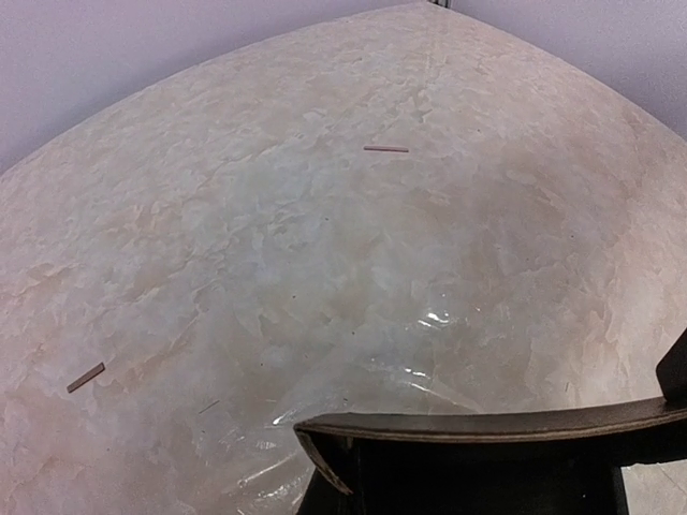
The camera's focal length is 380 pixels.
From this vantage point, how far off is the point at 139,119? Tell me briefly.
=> Relative to the camera, the point at 139,119 sits at a depth of 33.3 cm.
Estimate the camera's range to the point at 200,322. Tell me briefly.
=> The point at 200,322 appears at a camera distance of 20.5 cm.
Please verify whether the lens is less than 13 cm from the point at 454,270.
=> nope
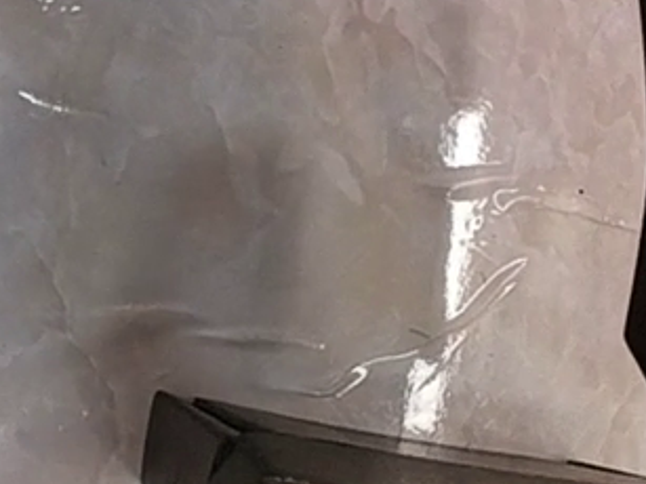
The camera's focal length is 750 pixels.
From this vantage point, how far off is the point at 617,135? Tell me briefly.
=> Relative to the camera, the point at 617,135 sits at a depth of 24.2 cm.
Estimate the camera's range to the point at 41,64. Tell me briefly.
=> The point at 41,64 appears at a camera distance of 18.3 cm.
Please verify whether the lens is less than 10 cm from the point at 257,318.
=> nope
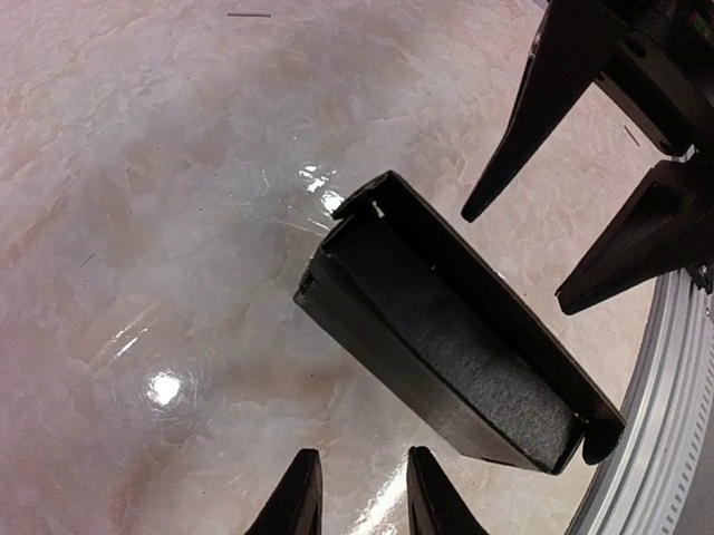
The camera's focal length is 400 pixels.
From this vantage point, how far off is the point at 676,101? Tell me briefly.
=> Relative to the camera, the point at 676,101 sits at a depth of 8.3 cm.
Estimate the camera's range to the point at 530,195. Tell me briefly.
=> The point at 530,195 appears at a camera distance of 27.9 cm.
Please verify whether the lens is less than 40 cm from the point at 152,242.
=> yep
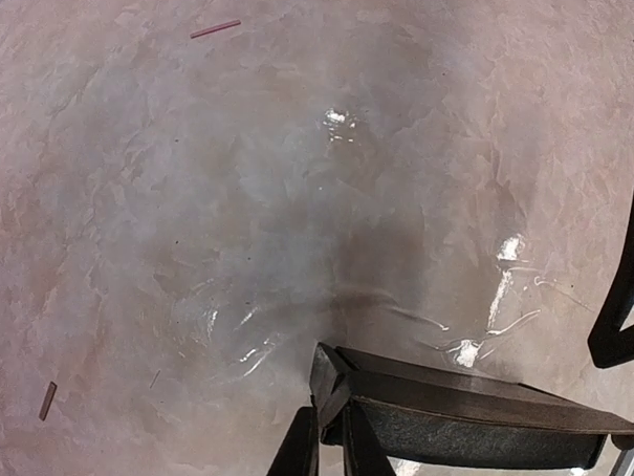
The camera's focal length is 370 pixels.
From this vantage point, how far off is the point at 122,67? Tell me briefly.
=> Relative to the camera, the point at 122,67 sits at a depth of 21.3 cm.
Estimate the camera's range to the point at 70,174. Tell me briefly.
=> The point at 70,174 appears at a camera distance of 19.9 cm.
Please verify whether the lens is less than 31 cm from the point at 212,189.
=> yep
